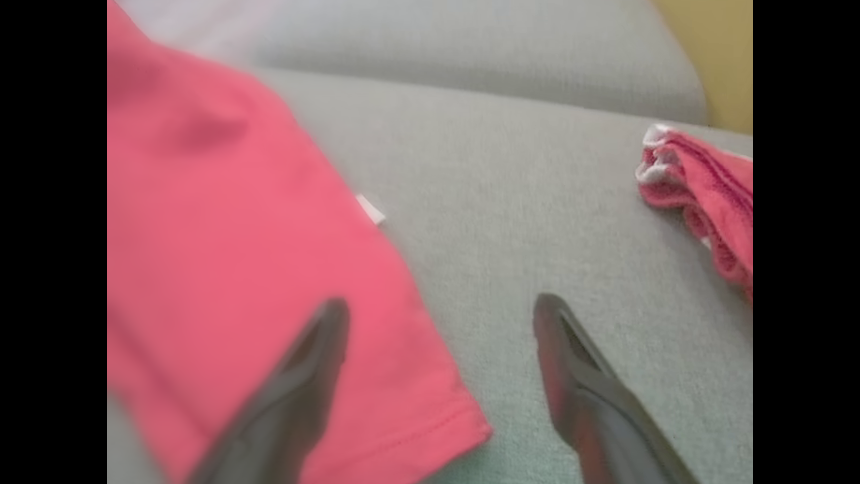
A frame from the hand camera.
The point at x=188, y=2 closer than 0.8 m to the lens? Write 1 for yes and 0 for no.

0

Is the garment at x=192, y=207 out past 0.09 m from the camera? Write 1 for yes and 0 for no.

1

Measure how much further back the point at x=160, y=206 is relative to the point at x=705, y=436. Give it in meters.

About 0.040 m.

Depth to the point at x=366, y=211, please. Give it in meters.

About 0.224 m.

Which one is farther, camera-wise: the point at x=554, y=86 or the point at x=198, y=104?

The point at x=554, y=86.

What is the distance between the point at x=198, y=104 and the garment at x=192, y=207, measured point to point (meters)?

About 0.078 m.

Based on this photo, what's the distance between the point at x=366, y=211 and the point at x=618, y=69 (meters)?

About 0.429 m.

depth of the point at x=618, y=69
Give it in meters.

About 0.527 m.

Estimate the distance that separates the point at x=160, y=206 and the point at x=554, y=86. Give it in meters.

About 0.431 m.

